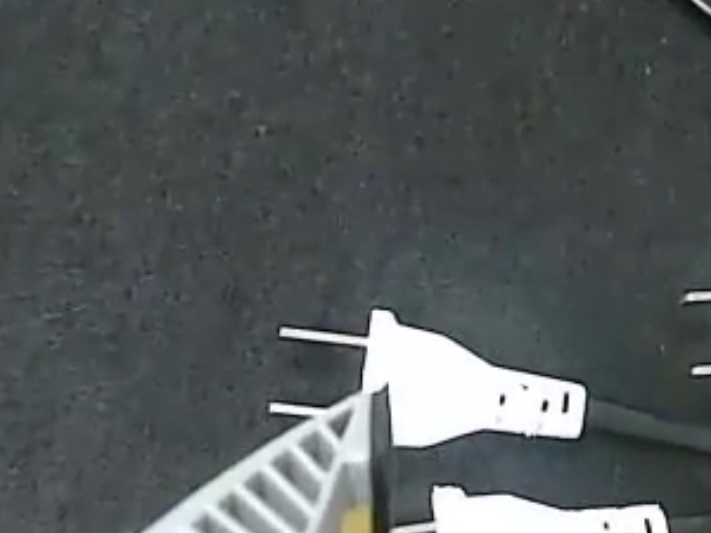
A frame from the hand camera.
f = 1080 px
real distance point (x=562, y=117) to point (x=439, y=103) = 1 inch
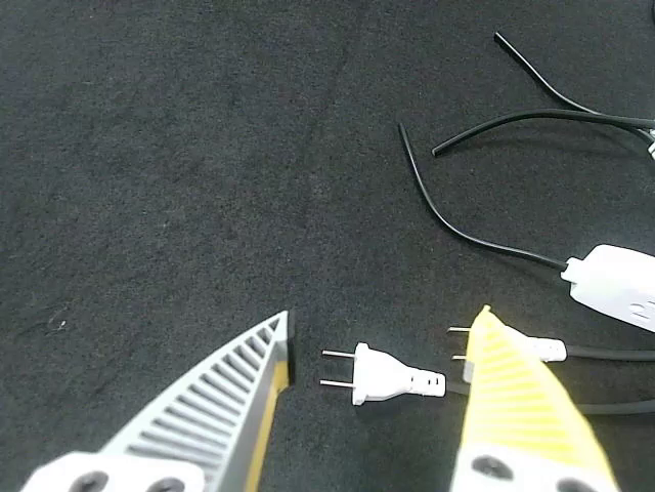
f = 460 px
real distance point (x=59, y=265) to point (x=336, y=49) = 8 inches
